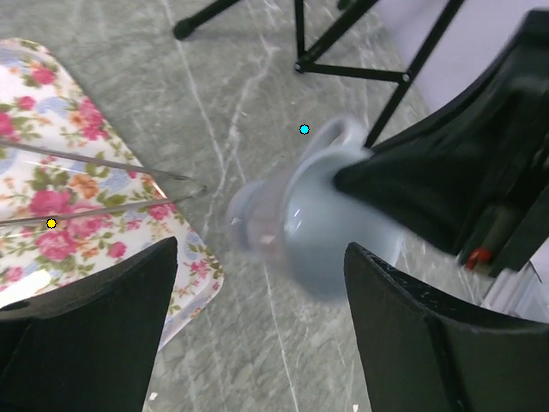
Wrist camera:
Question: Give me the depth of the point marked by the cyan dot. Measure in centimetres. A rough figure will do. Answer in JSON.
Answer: {"answer_cm": 45}

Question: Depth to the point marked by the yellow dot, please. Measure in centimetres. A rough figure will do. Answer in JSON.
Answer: {"answer_cm": 29}

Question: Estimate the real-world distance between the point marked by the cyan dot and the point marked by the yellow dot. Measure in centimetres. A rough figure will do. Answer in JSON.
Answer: {"answer_cm": 31}

